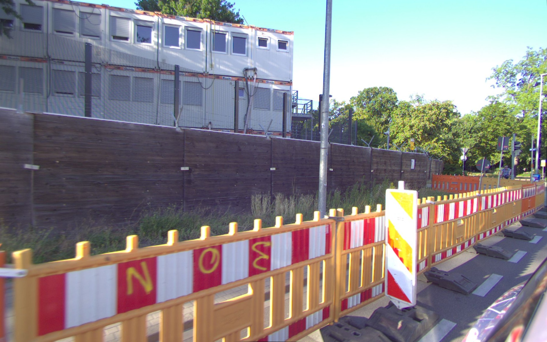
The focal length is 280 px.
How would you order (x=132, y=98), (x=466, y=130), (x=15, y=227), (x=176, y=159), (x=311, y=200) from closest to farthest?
1. (x=15, y=227)
2. (x=176, y=159)
3. (x=311, y=200)
4. (x=132, y=98)
5. (x=466, y=130)

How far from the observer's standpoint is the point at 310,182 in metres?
8.62

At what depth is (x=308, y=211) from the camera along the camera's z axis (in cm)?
793

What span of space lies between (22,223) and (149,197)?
1916 millimetres

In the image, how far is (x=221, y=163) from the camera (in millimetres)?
6658

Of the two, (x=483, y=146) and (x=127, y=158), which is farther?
(x=483, y=146)

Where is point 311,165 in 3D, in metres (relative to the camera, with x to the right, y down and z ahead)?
(1.26, -0.06, 8.60)

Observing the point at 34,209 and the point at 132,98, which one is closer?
the point at 34,209

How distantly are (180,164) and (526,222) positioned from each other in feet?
30.9

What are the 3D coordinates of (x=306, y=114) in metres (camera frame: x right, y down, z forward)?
(2.55, -3.51, 19.50)

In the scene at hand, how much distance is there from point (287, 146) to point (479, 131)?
1812 inches

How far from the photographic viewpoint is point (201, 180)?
20.8 ft

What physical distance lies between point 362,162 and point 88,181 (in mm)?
8517

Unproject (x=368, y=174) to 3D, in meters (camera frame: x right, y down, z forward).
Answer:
(3.73, 0.26, 10.66)

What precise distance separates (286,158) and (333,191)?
2.31 m

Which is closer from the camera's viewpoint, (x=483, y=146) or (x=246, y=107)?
(x=246, y=107)

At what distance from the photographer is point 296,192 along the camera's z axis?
8131 mm

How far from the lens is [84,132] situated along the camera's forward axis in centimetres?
491

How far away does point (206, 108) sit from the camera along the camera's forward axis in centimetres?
1518

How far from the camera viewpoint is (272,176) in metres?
7.65

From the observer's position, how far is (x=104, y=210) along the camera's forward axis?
16.9ft

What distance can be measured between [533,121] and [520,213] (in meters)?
55.0

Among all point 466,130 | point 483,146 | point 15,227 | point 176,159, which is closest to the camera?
point 15,227
